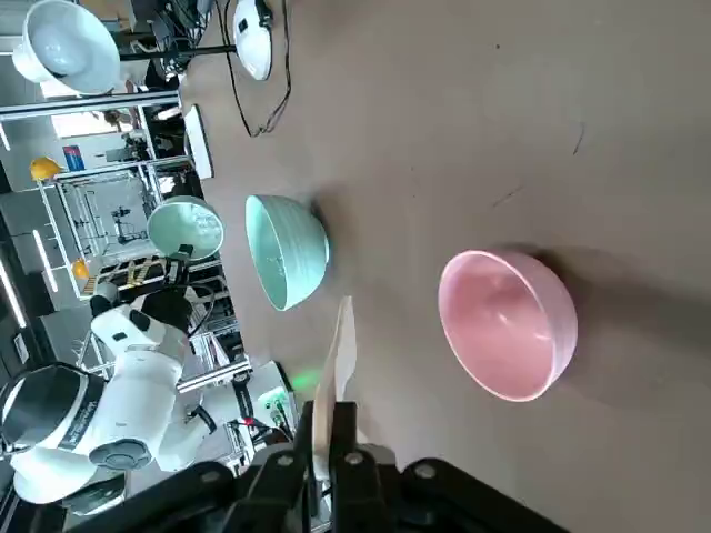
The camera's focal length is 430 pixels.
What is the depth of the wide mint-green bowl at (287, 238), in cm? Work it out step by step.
True span: about 16.8 cm
Edges: (272, 195), (306, 297)
Span in the image = sqrt((306 - 272)^2 + (297 - 195)^2) = 108 px
Depth = focal length * true span / span in the image = 430 * 16.8 / 108 = 66.9 cm
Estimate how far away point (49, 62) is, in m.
0.552
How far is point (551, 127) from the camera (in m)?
0.299
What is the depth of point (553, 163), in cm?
30.5
